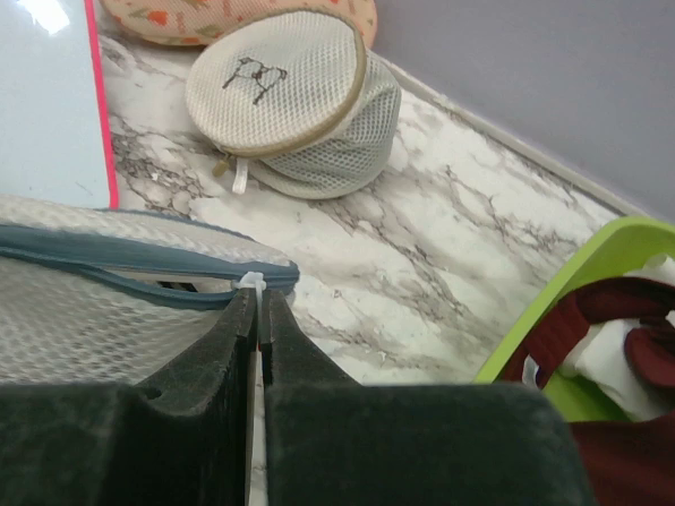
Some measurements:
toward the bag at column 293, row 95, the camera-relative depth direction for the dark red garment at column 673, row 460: farther
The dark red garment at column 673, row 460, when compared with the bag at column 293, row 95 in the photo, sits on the right.
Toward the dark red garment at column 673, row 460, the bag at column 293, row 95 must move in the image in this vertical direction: down.
